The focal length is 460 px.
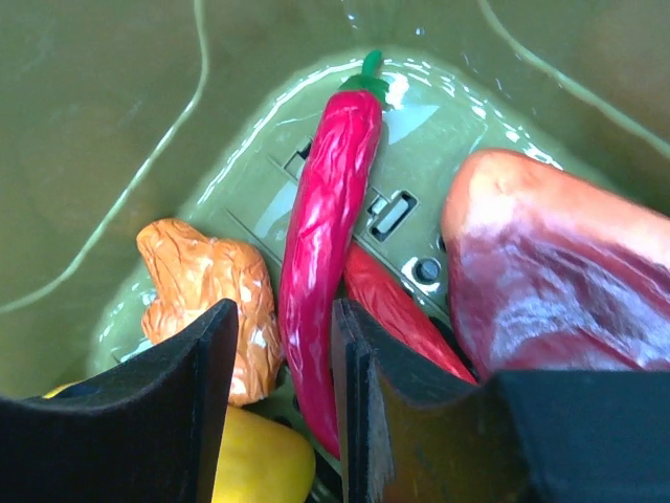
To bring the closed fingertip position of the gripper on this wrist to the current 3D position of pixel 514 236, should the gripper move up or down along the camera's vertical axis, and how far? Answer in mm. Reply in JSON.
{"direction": "up", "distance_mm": 24}

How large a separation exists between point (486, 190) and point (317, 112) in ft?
0.272

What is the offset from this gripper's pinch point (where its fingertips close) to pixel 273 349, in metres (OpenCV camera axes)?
(-0.008, 0.021, 0.034)

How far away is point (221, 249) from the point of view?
185 mm

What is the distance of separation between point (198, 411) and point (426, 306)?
11.7 cm

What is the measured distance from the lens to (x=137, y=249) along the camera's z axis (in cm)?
20.6

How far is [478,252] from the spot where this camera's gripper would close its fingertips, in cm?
7.0

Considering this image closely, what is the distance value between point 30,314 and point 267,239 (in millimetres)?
103

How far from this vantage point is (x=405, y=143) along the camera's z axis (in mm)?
192

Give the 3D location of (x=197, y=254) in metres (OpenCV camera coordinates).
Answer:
(-0.058, 0.001, 0.187)

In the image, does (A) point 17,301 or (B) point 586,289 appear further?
(A) point 17,301

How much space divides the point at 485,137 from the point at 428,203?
0.034 meters

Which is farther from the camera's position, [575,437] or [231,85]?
[231,85]

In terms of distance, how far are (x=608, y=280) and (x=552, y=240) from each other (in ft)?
0.066

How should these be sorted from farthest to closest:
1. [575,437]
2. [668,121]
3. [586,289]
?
[586,289] > [668,121] > [575,437]

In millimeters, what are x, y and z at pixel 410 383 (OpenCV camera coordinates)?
(13, 22, 78)

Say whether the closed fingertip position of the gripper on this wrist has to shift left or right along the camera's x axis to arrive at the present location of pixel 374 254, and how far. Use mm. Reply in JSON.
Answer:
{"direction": "right", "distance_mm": 33}

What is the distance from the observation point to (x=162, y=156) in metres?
0.179

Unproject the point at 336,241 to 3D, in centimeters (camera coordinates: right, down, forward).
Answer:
(0.0, -0.4, 17.2)

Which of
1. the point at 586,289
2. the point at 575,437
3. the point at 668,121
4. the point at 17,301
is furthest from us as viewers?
the point at 17,301

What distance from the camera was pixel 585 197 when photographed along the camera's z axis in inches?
5.98

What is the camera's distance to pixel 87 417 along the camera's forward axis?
0.144 ft

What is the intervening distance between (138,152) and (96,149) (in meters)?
0.018

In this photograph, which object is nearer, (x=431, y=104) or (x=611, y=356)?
(x=611, y=356)

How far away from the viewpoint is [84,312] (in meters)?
0.204

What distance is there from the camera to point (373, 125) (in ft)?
0.575

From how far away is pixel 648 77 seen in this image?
0.120 metres
